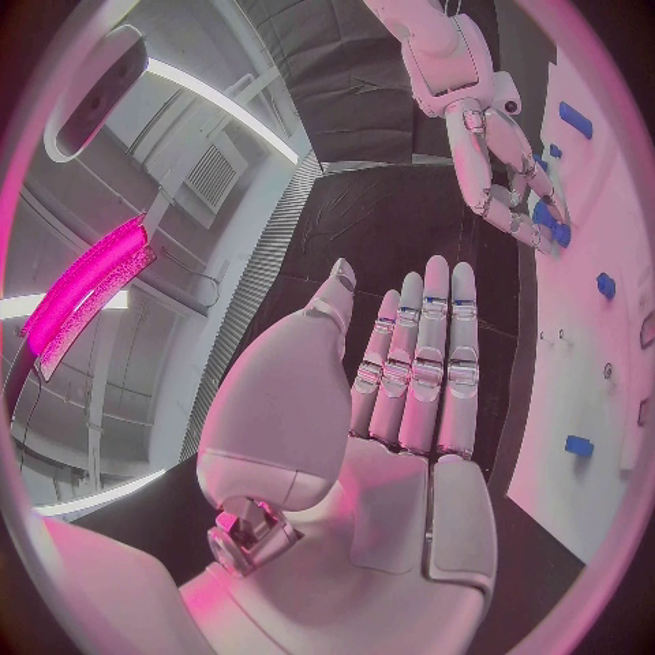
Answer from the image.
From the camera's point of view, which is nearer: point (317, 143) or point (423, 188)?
point (423, 188)
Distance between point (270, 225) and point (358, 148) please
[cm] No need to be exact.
90
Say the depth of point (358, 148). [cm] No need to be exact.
102
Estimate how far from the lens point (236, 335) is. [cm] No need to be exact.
126
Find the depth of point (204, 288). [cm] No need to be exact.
160
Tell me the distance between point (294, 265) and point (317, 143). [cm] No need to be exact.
78
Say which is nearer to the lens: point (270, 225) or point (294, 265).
point (294, 265)
